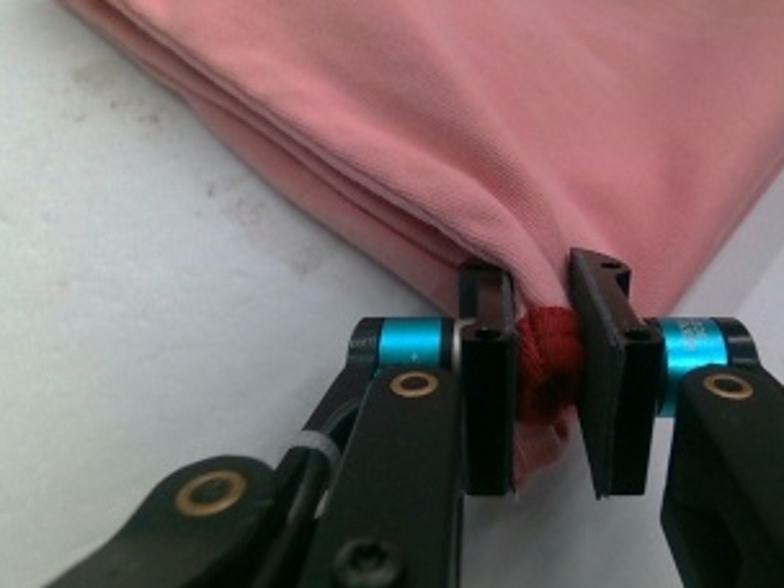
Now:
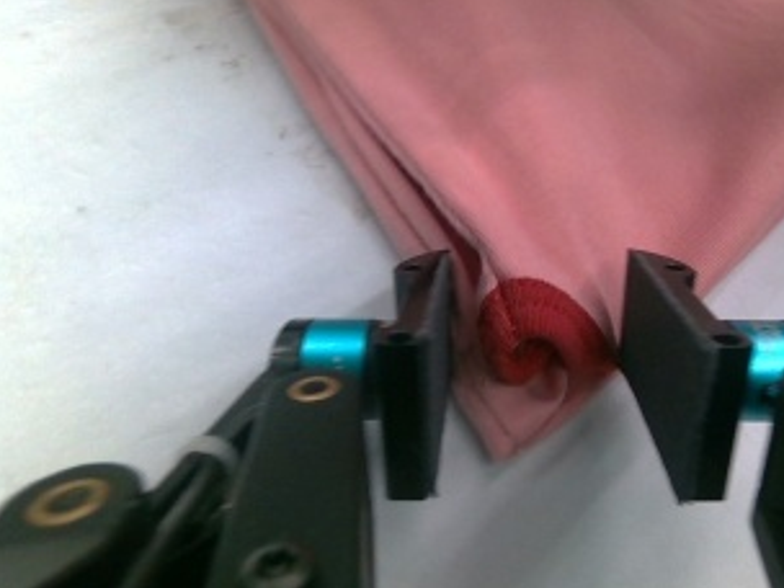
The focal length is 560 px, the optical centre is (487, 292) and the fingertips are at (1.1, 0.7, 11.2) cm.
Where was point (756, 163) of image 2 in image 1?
[707, 170]
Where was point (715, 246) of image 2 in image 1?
[675, 263]
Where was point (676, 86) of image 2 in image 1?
[621, 94]
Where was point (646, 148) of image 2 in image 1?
[595, 167]
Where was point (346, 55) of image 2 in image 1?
[288, 97]
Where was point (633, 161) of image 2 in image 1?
[583, 182]
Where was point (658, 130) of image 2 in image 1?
[607, 147]
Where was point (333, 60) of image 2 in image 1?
[276, 103]
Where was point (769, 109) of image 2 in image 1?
[716, 114]
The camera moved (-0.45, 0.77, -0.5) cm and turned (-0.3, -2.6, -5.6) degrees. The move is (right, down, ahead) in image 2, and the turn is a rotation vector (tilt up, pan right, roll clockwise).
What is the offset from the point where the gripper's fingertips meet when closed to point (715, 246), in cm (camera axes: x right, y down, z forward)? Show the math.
In image 1: (675, 263)
Lens distortion: small
Corrected for the turn = (675, 263) rotated by (0.3, 2.6, 5.6) degrees = (706, 280)
Shift in y = 280 − 246 = 34 px
Pixels from centre = 280 − 292 = -12 px
Depth = (focal length × move down − pixels from centre × move ahead) / shift = (560 × 0.77 − (-12) × (-0.5)) / 34 = (431.2 − 6) / 34 = 425.2 / 34 = 12.5 cm
Right of the camera = (x − centre x) × depth / focal length = (715 − 487) × 12.5 / 560 = 5.1 cm
Down from the camera = (y − centre y) × depth / focal length = (246 − 292) × 12.5 / 560 = -1.0 cm
Offset = (right, down, depth) − fingertips = (5.1, -1.0, 12.5) − (1.1, 0.7, 11.2) = (4.0, -1.7, 1.3) cm
Would closing now pinch that exact spot? no
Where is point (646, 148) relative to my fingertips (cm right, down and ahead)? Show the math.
In image 1: (595, 167)
Lens distortion: small
Corrected for the turn = (595, 167) rotated by (0.3, 2.6, 5.6) degrees = (634, 175)
Shift in y = 175 − 148 = 27 px
Pixels from centre = 175 − 292 = -117 px
Depth = (focal length × move down − pixels from centre × move ahead) / shift = (560 × 0.77 − (-117) × (-0.5)) / 27 = (431.2 − 58.5) / 27 = 372.7 / 27 = 13.8 cm
Right of the camera = (x − centre x) × depth / focal length = (646 − 487) × 13.8 / 560 = 3.9 cm
Down from the camera = (y − centre y) × depth / focal length = (148 − 292) × 13.8 / 560 = -3.5 cm
Offset = (right, down, depth) − fingertips = (3.9, -3.5, 13.8) − (1.1, 0.7, 11.2) = (2.8, -4.2, 2.6) cm
Would closing now pinch that exact spot? no
